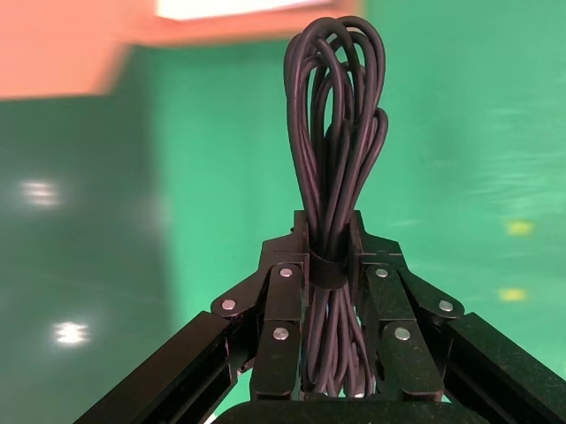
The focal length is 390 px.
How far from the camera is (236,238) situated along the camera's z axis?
35.3 centimetres

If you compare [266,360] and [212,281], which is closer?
[266,360]

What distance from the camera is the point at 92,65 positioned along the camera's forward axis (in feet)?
1.121

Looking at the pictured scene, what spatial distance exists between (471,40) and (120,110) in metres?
0.290

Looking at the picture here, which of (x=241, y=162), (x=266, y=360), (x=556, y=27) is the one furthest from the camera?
(x=241, y=162)

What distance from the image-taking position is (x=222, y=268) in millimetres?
369

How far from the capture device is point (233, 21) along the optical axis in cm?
29.1

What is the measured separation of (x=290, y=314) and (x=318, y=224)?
54 millimetres

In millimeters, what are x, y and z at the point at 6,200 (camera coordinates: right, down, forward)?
(-299, -12, 435)

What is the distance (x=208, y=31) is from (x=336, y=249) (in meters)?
0.227

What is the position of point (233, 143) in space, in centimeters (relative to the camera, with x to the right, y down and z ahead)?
(-4.0, -5.7, 32.7)

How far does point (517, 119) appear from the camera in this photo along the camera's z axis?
0.845 feet

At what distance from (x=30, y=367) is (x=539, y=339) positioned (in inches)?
23.12

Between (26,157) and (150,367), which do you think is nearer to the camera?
(150,367)

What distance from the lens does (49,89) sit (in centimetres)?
36.3

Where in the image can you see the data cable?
[333,132]

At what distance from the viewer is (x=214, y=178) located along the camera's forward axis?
1.123 ft

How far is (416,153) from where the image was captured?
0.941ft
